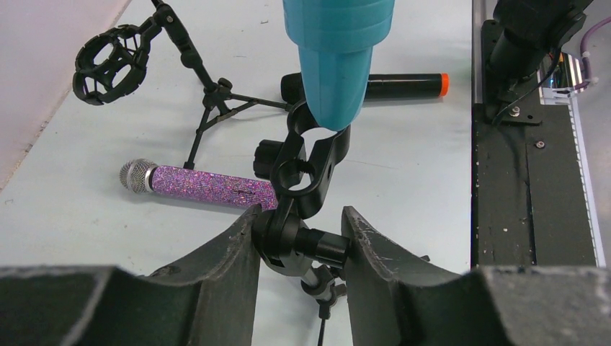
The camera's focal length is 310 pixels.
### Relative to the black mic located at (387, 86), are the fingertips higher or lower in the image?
In the image, the fingertips appear lower than the black mic located at (387, 86).

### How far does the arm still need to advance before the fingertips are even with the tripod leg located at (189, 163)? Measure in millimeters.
223 millimeters forward.

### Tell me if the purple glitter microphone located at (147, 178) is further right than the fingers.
no

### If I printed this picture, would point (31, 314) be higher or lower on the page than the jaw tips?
In the picture, point (31, 314) appears lower than the jaw tips.

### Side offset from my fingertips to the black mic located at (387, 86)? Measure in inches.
From here, 4.6 inches to the right.

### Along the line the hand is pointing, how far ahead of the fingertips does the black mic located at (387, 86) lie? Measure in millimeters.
304 millimeters forward.

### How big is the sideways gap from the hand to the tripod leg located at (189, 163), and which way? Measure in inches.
Roughly 6.7 inches to the left.

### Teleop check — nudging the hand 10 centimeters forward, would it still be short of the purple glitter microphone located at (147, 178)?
yes

